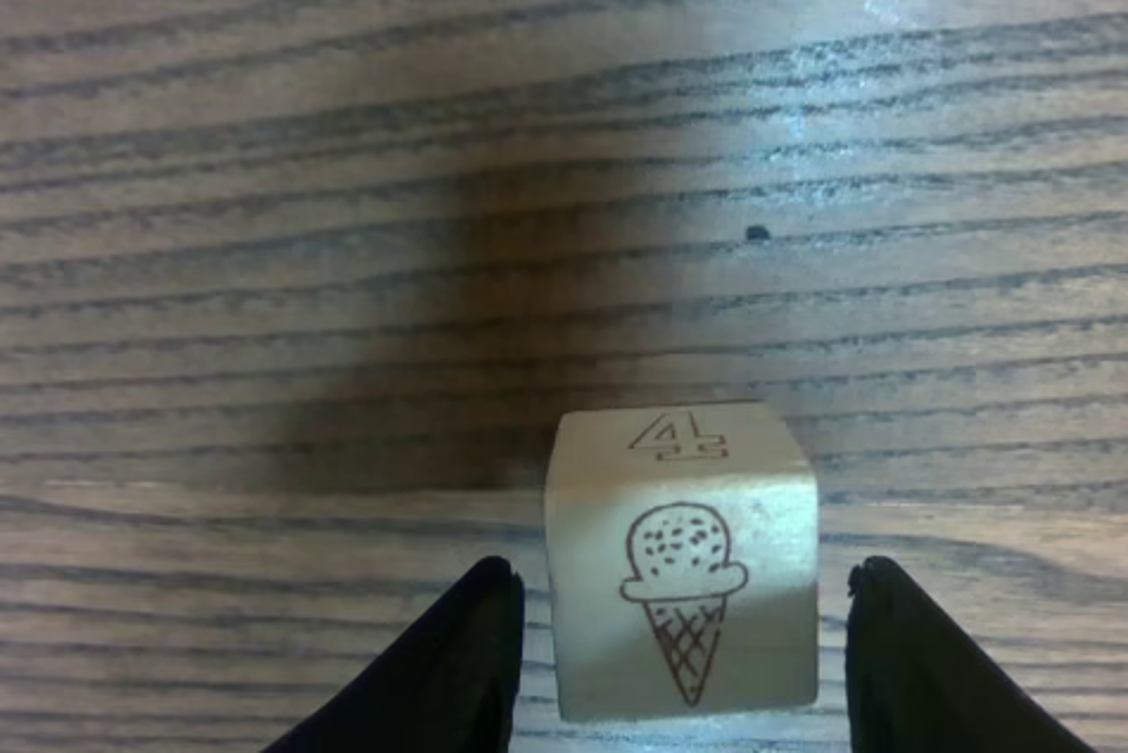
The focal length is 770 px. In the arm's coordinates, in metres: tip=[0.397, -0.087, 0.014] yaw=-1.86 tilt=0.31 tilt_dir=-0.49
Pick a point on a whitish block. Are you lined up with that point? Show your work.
Whitish block: pixel (680, 488)
Where the gripper would land: (667, 600)
Gap right in the image ≈ 0.001 m
Gap up in the image ≈ 0.017 m
Image right, in the arm's axes = (cos(yaw), sin(yaw)) = (cos(-1.86), sin(-1.86)) = (-0.285, -0.958)
Image up, in the arm's axes = (-sin(yaw), cos(yaw)) = (0.958, -0.285)
Move = gap right × image right + gap up × image up = 0.001 × (-0.285, -0.958) + 0.017 × (0.958, -0.285) = (0.016, -0.006) m
Goal = tip + move = (0.397, -0.087) + (0.016, -0.006) = (0.413, -0.093) m
Length of the move = √(0.016² + (-0.006)²) = 0.017 m
Lined up (within 0.02 m)? 0.017 < 0.02, so yes
